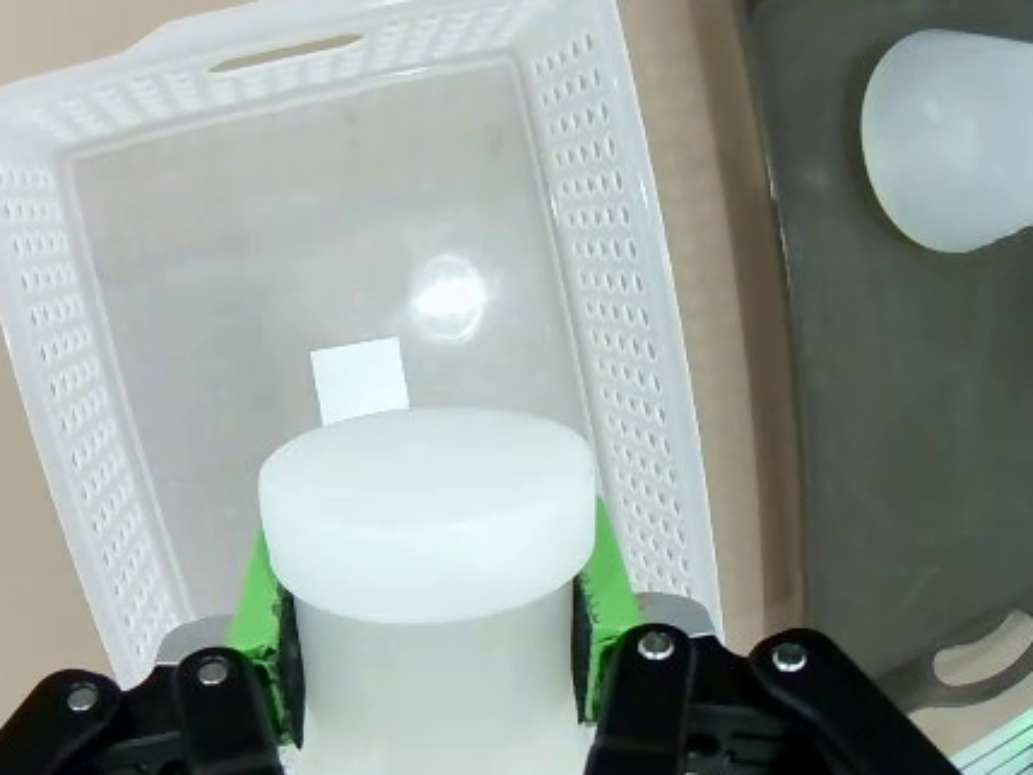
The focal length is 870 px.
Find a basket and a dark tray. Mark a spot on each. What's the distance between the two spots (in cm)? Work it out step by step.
Basket: pixel (304, 174), depth: about 32.9 cm
Dark tray: pixel (978, 388), depth: about 38.6 cm
Offset in the image plane: about 35.2 cm
Depth offset = 38.6 - 32.9 = 5.7 cm
Total distance = sqrt(offset in the image plane^2 + depth offset^2) = sqrt(35.2^2 + 5.7^2) = 35.7 cm
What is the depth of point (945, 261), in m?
0.375
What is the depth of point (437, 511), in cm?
11.1
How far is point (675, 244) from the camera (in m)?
0.356
